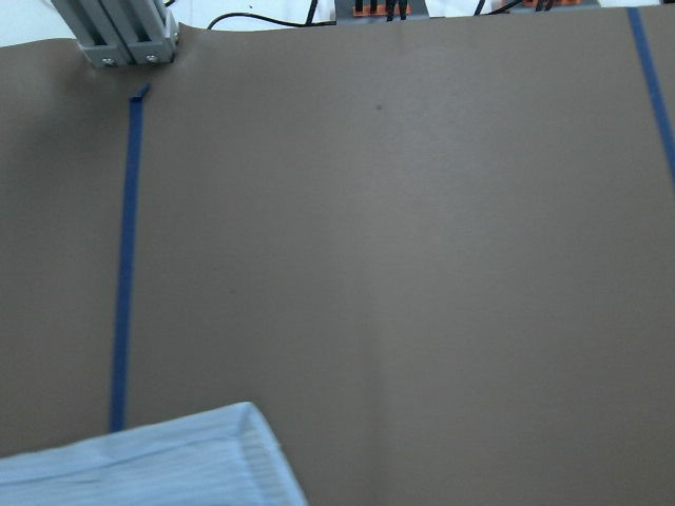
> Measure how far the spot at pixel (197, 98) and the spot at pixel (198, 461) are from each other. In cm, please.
26.1
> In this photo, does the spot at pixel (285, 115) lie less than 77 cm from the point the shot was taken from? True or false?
True.
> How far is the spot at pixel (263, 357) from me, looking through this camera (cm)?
32.1
